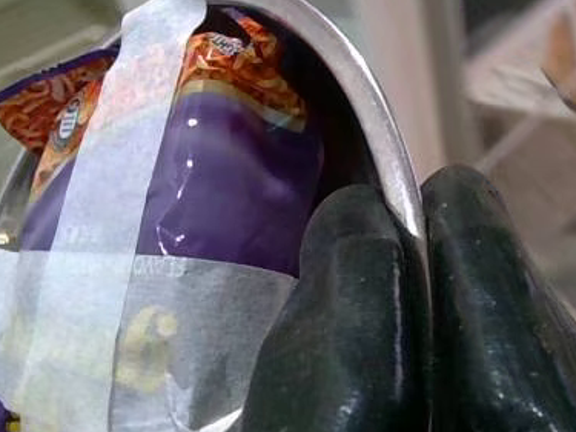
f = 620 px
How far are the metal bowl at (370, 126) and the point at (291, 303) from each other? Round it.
4cm
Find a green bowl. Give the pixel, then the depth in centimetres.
not in view
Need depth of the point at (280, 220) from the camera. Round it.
12cm
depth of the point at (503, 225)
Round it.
7cm
